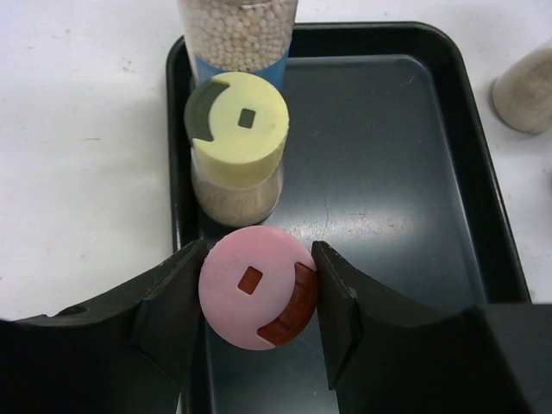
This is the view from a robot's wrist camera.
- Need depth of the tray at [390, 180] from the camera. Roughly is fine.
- 27 centimeters
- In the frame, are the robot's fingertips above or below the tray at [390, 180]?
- below
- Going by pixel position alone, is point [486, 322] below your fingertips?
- yes
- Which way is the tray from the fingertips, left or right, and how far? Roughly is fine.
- 10 centimeters right
